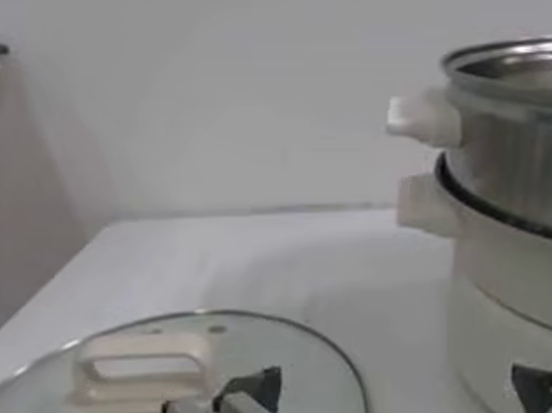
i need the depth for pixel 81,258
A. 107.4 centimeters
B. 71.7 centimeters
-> B
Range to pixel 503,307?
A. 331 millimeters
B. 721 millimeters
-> A
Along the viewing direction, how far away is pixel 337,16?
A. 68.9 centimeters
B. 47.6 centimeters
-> A
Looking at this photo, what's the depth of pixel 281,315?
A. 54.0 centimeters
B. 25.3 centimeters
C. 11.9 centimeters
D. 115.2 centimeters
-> A
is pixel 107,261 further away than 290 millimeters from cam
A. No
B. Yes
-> B
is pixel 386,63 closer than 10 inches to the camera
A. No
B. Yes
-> A
